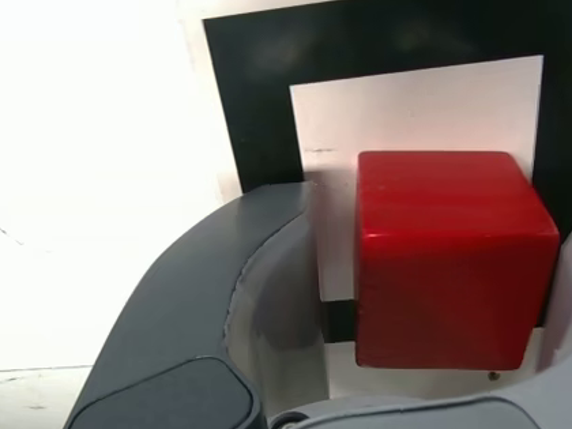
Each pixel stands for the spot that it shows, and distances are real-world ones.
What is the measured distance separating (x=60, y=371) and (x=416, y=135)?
0.152 metres

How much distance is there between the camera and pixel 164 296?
8.9 cm

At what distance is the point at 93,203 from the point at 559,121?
12.9 cm

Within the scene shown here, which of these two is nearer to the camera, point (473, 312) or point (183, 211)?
point (473, 312)

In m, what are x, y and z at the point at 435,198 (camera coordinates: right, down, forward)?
(0.034, -0.004, 0.119)

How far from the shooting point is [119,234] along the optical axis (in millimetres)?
162

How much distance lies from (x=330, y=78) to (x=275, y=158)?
2.6 cm

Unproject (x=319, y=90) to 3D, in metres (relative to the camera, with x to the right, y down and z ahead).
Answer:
(0.008, -0.031, 0.134)

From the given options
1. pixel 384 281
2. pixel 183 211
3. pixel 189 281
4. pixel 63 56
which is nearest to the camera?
pixel 189 281

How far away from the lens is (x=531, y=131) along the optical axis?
0.442ft

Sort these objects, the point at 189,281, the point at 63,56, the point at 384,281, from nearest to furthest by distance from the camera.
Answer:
1. the point at 189,281
2. the point at 384,281
3. the point at 63,56

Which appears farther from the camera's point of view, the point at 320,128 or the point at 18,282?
the point at 18,282

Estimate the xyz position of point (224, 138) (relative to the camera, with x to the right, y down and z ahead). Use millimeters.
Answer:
(-16, -20, 143)

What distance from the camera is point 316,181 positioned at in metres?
0.147

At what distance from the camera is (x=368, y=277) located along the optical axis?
0.368 ft

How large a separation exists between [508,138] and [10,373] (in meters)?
0.190

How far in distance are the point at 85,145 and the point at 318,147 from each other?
2.50 inches

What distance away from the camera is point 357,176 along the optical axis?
0.133 metres

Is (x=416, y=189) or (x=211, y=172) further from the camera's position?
(x=211, y=172)

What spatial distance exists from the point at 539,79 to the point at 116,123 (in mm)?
108

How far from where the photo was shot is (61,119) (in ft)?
0.473

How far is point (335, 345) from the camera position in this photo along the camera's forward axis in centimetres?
17.8

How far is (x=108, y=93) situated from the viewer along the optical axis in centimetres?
14.0
